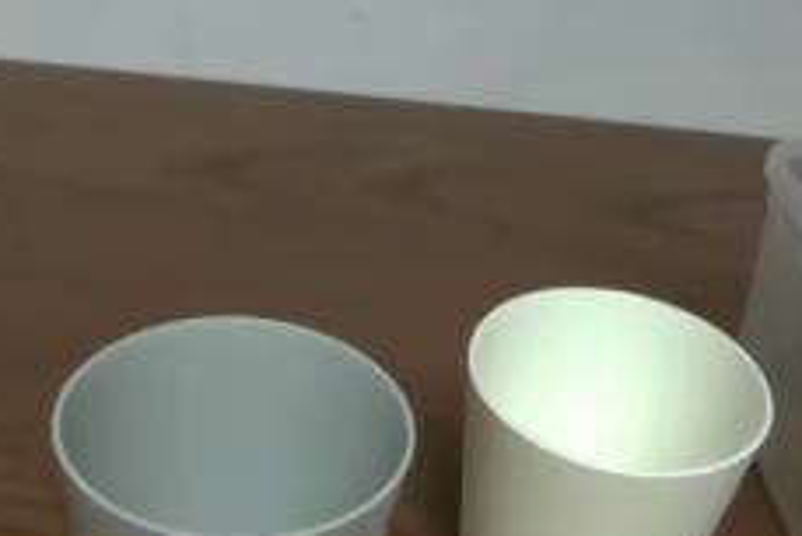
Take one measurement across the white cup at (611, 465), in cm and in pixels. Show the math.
True size: about 6.4 cm
Opposite edges: (468, 417), (727, 505)
Size in pixels = sqrt((727 - 468)^2 + (505 - 417)^2) = 274 px
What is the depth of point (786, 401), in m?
0.368
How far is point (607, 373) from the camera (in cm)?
32.0
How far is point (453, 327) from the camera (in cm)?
44.0
